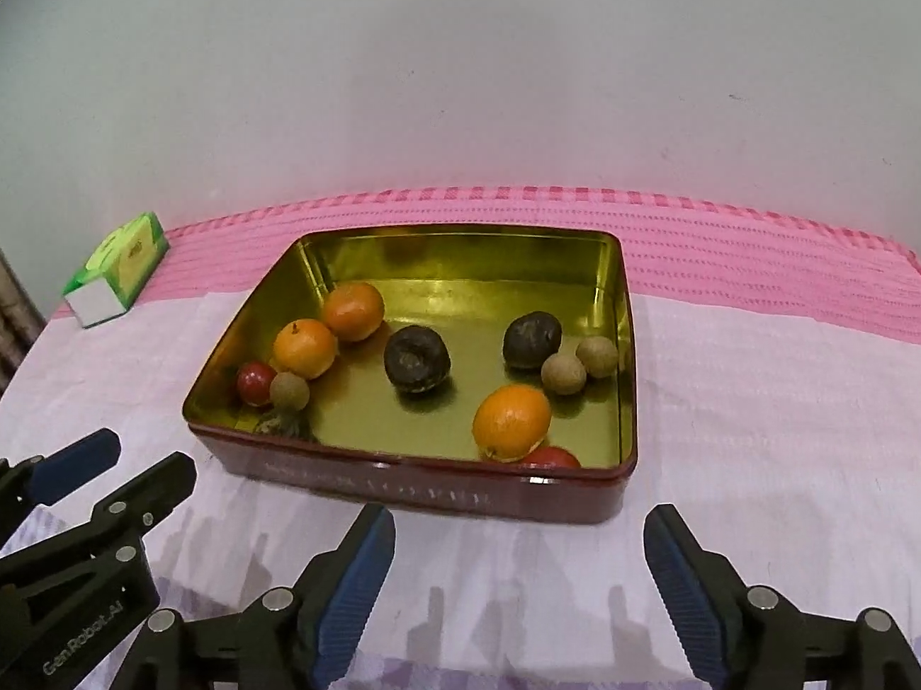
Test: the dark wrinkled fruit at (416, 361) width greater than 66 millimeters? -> No.
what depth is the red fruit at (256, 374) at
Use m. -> About 0.234 meters.
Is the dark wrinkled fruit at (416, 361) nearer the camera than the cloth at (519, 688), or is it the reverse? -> The cloth.
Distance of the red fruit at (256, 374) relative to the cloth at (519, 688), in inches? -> About 8.9 inches.
